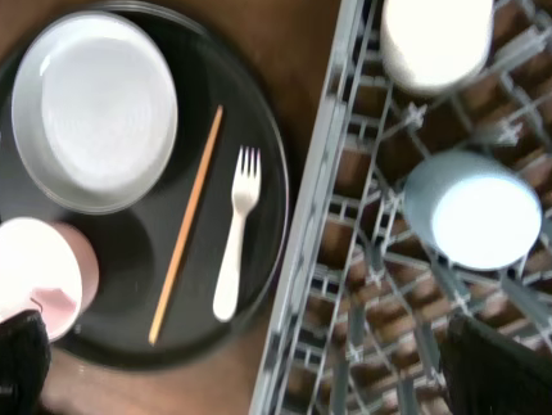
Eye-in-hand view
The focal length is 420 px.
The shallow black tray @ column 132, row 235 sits 34cm from the gripper's fingertips.
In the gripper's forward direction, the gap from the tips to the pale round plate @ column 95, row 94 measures 34cm.
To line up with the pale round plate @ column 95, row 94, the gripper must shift left.
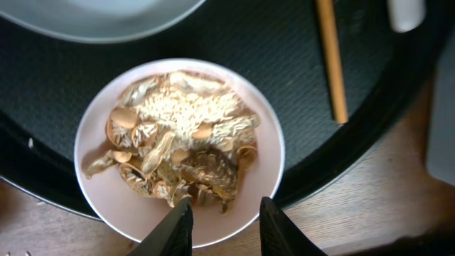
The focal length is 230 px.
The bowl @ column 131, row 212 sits 9cm from the gripper's fingertips.
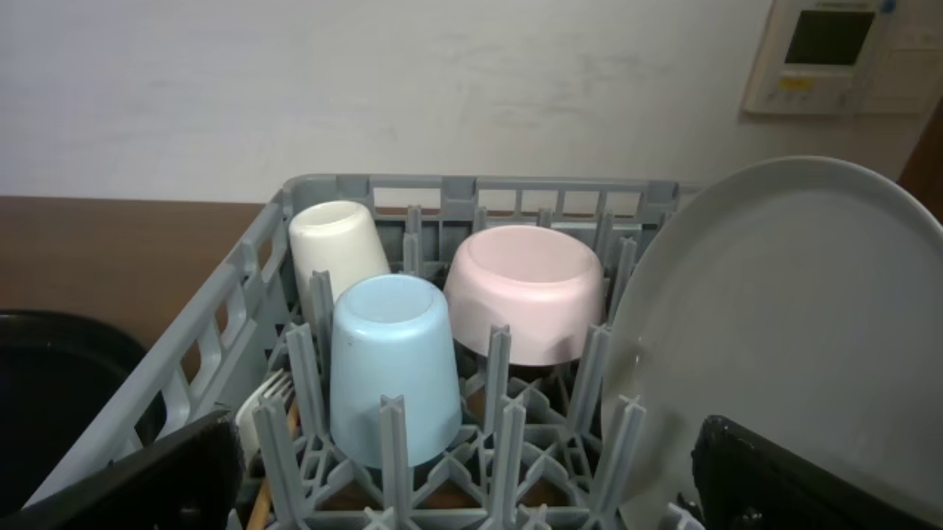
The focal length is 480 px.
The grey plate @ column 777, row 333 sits 17cm from the gripper's fingertips.
